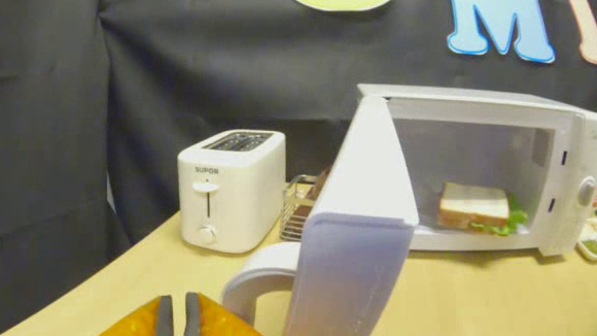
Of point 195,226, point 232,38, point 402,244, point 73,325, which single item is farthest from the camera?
point 232,38

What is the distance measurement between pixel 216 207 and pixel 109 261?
0.64 metres

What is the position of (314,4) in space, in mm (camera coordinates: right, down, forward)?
(69, -433, 709)

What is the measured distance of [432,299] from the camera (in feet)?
1.30

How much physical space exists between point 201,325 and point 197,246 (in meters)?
0.45

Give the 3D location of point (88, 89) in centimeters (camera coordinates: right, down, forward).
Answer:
(-53.5, -23.6, 70.2)

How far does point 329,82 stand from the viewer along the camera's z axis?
758 mm

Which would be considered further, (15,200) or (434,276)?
(15,200)

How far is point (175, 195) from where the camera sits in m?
0.89

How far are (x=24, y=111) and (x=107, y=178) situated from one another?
40.7cm

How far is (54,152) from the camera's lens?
0.62 meters

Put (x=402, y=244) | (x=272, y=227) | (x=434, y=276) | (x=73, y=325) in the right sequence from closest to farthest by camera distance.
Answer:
(x=402, y=244) < (x=73, y=325) < (x=434, y=276) < (x=272, y=227)

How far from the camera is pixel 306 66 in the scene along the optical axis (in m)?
0.75

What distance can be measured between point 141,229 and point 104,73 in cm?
57.3

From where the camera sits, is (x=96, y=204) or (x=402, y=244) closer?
(x=402, y=244)

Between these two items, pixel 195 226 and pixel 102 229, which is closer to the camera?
pixel 195 226

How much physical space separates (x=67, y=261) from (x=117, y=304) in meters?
0.50

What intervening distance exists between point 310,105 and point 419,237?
0.44 metres

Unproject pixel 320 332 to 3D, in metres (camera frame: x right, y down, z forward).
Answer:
(0.016, 0.078, 0.127)

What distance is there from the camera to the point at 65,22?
58.9 centimetres

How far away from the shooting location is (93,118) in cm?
73.5

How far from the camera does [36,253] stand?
1.899 feet

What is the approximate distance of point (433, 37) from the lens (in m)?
0.71
